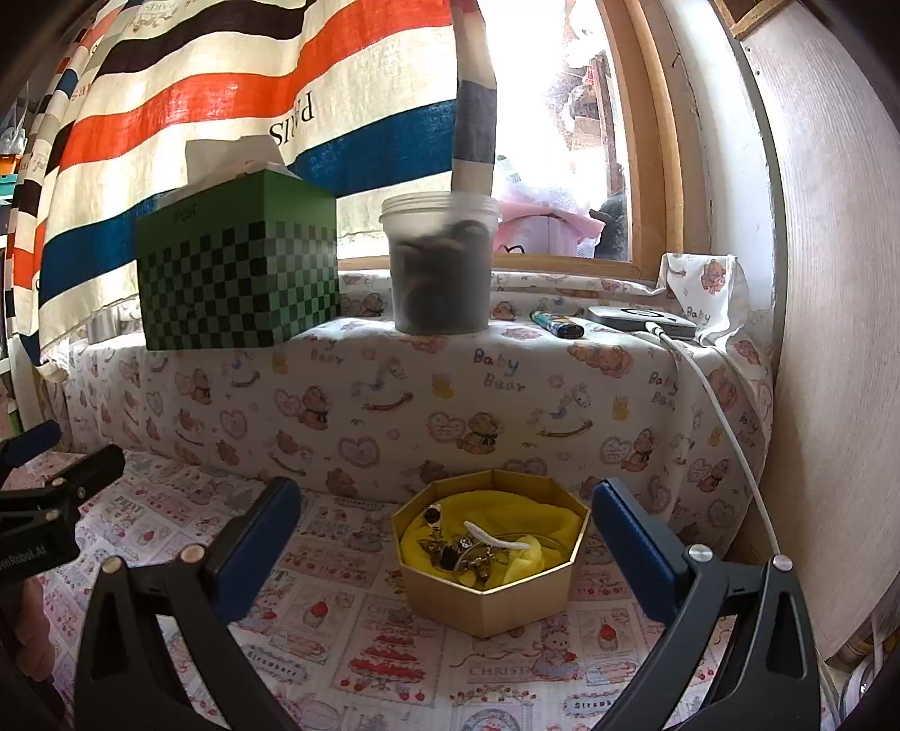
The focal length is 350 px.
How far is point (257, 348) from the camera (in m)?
0.249
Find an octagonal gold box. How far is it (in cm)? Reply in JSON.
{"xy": [495, 591], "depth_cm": 13.9}
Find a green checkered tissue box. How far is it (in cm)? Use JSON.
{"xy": [237, 276], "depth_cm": 20.9}
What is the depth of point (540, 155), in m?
0.363
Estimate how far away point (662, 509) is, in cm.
22.2
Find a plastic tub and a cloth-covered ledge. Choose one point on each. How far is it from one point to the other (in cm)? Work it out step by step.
Plastic tub: pixel (439, 265), depth: about 23.5 cm
Cloth-covered ledge: pixel (507, 366), depth: about 22.6 cm
Difference across the image: about 8.5 cm
Depth difference = 23.5 - 22.6 = 0.9 cm
Total distance = sqrt(difference across the image^2 + depth difference^2) = sqrt(8.5^2 + 0.9^2) = 8.5 cm
